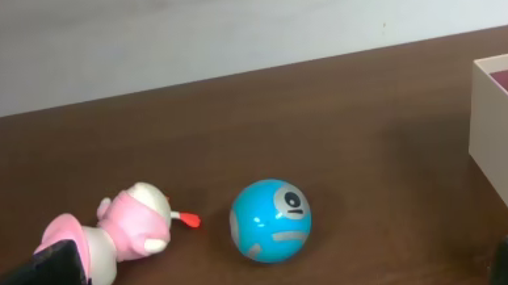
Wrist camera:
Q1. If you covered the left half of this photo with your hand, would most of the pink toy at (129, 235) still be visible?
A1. No.

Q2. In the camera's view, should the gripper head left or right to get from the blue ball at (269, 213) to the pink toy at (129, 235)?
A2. Left.

